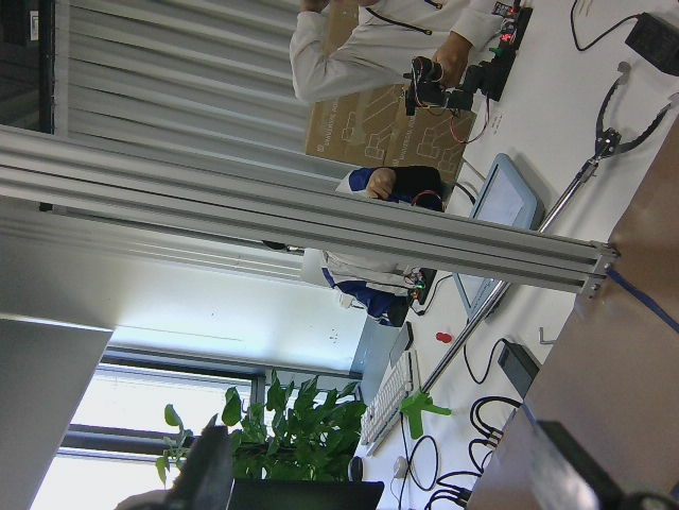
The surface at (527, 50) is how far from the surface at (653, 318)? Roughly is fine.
70 cm.
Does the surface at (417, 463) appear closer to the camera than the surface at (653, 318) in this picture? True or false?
False.
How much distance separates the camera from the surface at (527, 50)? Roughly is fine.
102 cm.
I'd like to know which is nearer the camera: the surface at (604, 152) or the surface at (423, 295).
The surface at (604, 152).
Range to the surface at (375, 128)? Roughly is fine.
290 cm.
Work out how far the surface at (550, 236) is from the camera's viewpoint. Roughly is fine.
57 cm.
